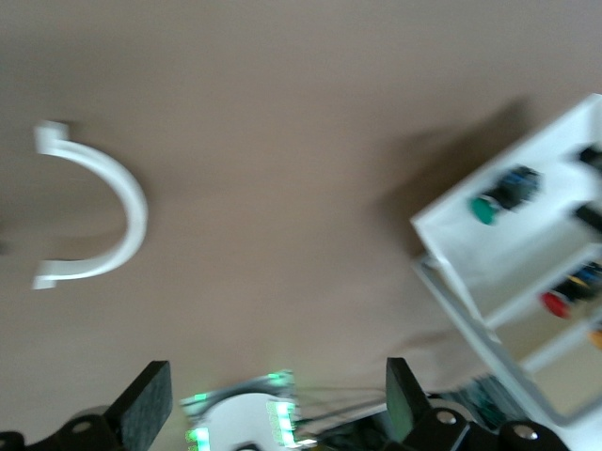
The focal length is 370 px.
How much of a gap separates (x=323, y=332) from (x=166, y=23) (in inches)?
19.78

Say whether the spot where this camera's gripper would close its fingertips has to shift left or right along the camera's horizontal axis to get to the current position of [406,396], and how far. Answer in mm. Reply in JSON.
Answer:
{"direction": "right", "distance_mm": 44}

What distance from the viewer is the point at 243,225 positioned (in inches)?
18.36

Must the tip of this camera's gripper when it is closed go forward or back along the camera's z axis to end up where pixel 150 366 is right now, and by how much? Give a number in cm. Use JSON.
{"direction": "back", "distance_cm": 2.2}

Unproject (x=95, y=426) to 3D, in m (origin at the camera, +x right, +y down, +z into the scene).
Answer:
(-0.060, 0.056, 0.103)

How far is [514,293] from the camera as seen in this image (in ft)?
1.585

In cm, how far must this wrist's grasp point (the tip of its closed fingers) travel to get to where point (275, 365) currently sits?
51.7

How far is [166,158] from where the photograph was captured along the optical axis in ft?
1.285

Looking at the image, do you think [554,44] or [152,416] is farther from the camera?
[554,44]

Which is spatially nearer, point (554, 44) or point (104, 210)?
point (104, 210)

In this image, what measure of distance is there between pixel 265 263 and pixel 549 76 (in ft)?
1.483

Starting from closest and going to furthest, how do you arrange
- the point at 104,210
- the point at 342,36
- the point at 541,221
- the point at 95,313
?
the point at 342,36
the point at 104,210
the point at 95,313
the point at 541,221

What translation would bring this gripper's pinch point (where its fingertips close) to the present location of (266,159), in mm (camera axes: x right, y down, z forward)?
(-33, -144, 261)

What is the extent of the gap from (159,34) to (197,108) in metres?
0.073

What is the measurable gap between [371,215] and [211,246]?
0.737ft

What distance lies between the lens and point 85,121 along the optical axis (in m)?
0.350

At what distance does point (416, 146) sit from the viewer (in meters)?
0.475

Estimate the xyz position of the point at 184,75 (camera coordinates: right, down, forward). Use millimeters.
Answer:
(-116, -150, 353)

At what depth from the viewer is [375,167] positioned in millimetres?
476

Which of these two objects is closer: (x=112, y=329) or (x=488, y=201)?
(x=488, y=201)

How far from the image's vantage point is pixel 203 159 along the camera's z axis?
40.4 centimetres

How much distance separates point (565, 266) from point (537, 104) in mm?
221

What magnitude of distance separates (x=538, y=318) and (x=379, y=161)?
0.935 feet

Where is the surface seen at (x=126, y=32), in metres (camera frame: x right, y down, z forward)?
(-0.157, -0.175, 0.320)

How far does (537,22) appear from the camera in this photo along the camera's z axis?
426mm

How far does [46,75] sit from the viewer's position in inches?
12.65

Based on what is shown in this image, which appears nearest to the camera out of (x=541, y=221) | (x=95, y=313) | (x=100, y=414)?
(x=100, y=414)
